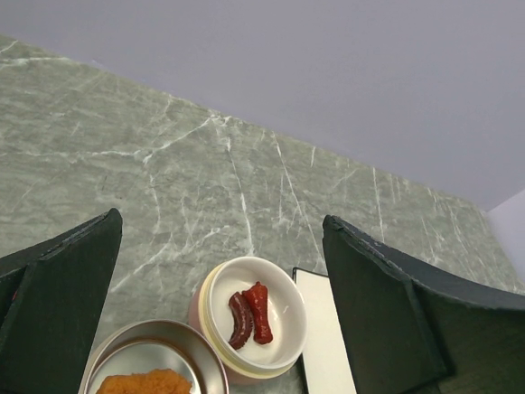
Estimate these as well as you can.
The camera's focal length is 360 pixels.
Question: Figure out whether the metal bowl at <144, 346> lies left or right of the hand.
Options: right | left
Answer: left

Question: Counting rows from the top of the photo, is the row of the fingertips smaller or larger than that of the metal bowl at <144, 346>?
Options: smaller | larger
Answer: smaller

